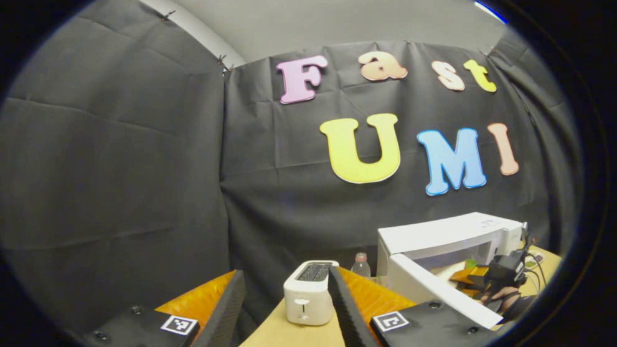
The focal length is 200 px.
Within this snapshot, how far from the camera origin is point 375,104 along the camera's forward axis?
0.870 meters

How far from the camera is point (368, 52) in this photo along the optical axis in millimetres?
940

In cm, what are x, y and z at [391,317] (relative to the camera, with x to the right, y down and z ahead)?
(4.2, 7.4, 6.3)

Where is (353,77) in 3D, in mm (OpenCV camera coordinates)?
(256, -576, 930)

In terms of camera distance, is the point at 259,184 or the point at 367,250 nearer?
the point at 367,250

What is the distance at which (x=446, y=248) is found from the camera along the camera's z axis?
363 millimetres

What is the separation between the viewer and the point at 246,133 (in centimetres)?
92.7

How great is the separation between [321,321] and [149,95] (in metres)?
1.043

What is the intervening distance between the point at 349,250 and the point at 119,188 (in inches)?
34.21

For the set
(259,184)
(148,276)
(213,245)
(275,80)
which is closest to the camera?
(148,276)

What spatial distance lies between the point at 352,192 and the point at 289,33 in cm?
240.6

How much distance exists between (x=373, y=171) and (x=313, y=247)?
1.434 ft

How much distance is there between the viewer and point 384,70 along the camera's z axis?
896mm

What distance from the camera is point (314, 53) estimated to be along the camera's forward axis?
1.028 m

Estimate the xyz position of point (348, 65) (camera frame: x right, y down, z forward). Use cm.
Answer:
(24.3, -68.3, 95.4)

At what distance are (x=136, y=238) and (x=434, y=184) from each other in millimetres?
1136

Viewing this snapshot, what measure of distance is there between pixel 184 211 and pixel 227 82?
3.034ft

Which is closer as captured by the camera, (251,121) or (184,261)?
(184,261)

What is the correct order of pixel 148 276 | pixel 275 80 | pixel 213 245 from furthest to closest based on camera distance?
pixel 275 80
pixel 213 245
pixel 148 276

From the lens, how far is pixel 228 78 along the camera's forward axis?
3.499 feet

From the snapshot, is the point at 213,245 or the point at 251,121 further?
the point at 251,121

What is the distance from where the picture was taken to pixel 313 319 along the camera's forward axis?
0.406m

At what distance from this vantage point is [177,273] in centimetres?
49.5
